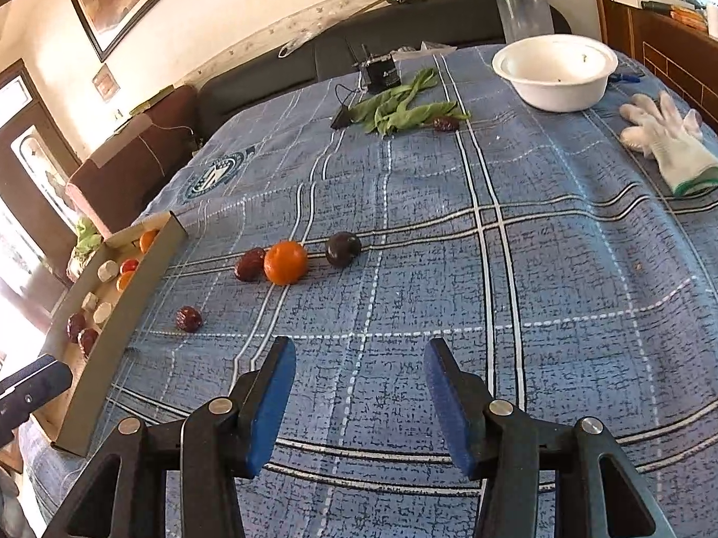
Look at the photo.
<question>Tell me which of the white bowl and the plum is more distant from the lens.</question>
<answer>The white bowl</answer>
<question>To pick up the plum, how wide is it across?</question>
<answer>26 millimetres</answer>
